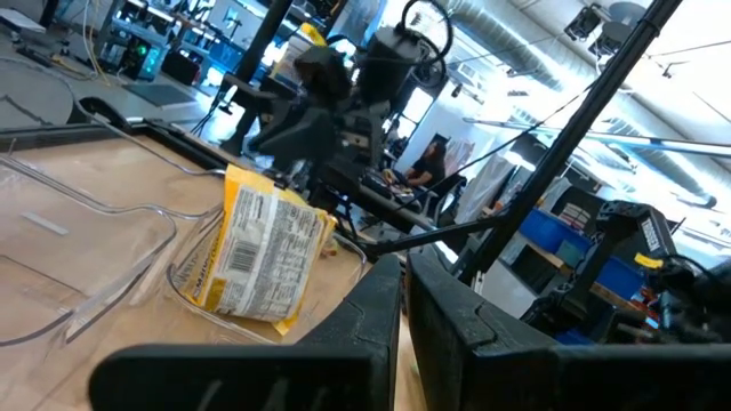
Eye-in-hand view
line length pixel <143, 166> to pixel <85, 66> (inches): 160.0
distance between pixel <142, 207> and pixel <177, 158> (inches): 10.0
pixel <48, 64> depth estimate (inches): 128.0
